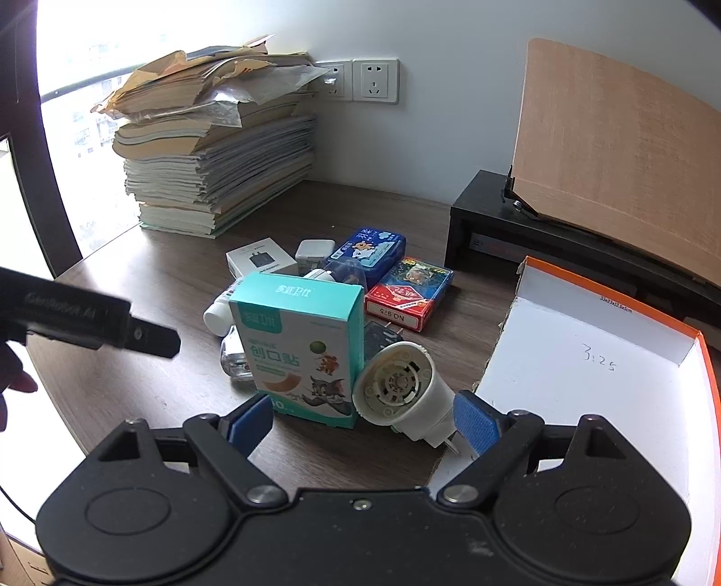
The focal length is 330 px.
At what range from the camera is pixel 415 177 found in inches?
21.77

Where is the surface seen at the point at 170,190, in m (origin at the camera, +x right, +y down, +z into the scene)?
(-0.283, -0.184, 0.414)

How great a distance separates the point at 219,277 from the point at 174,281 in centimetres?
6.2

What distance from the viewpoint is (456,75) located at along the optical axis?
414 millimetres

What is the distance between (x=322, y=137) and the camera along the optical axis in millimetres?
586

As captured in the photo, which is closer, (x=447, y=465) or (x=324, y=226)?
(x=447, y=465)

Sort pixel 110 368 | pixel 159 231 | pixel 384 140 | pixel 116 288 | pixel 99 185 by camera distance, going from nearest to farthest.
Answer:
pixel 110 368 → pixel 116 288 → pixel 159 231 → pixel 384 140 → pixel 99 185

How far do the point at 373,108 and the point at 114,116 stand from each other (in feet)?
1.444

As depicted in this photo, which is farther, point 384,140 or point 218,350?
point 384,140

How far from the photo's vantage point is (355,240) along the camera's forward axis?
367 mm

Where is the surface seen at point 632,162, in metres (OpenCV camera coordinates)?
(0.320, -0.182, 0.270)

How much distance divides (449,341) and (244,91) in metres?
0.375

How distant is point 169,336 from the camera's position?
0.175 metres

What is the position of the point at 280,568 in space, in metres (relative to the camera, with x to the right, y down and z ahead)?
(-0.012, 0.037, 0.038)

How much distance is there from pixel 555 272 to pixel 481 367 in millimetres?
142

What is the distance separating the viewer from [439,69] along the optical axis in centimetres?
41.8

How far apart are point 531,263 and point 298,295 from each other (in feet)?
0.851

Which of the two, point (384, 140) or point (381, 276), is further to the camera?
point (384, 140)

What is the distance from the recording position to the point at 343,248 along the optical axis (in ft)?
1.159

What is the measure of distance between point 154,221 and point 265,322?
0.471m

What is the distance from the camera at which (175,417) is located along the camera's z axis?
0.735 feet

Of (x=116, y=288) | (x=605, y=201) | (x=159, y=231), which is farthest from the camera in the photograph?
(x=159, y=231)

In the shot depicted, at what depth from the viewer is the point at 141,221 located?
1.667 feet
